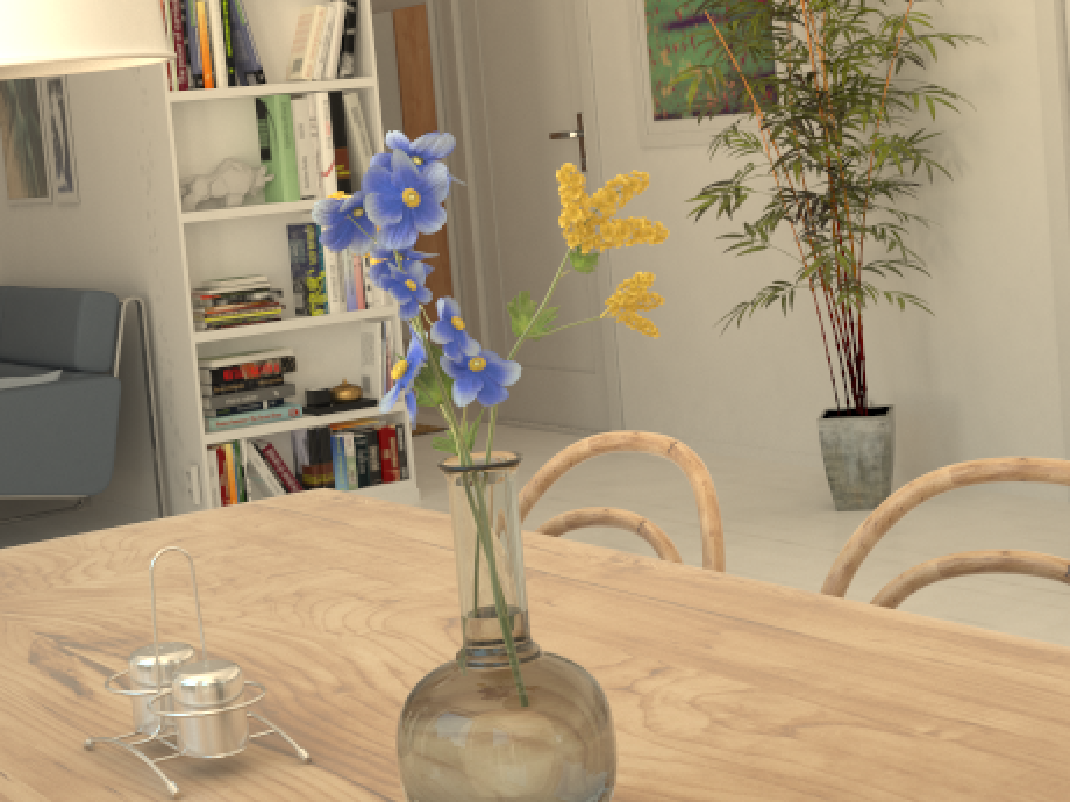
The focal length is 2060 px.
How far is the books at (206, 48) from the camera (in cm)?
617.1
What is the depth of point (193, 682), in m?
1.278
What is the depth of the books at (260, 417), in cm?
631.5
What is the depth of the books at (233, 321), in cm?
624.9
